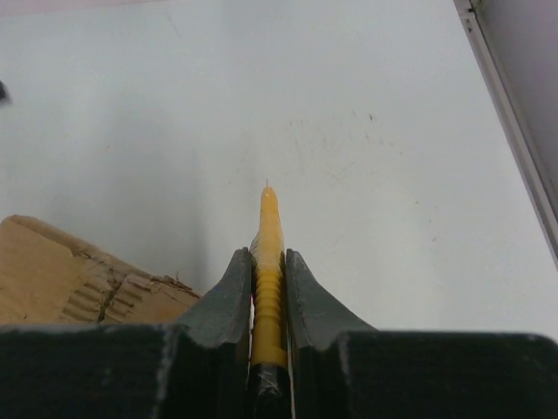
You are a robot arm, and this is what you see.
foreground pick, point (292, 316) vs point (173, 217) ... Point (292, 316).
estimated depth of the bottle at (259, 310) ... No bottle in view.
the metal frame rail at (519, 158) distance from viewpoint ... 50.3 centimetres.
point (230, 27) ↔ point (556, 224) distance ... 51.1 centimetres.
